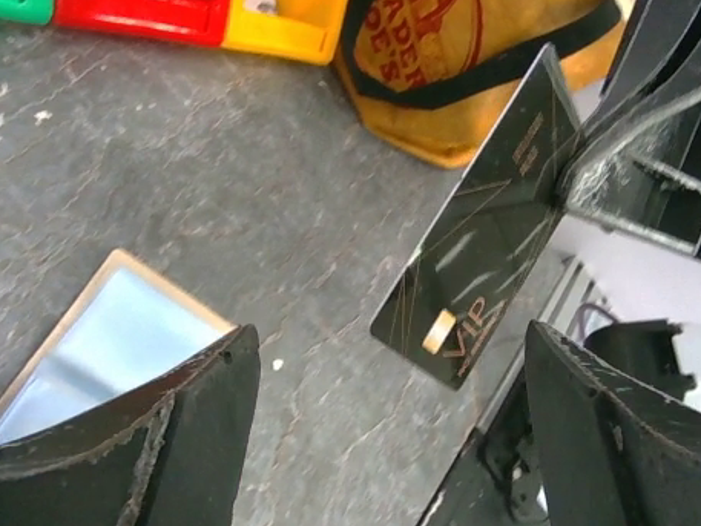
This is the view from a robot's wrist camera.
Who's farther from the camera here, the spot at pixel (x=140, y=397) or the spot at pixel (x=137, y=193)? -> The spot at pixel (x=137, y=193).
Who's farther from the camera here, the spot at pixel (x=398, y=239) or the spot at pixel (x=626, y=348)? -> The spot at pixel (x=398, y=239).
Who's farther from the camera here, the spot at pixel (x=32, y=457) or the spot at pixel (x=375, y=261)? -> The spot at pixel (x=375, y=261).
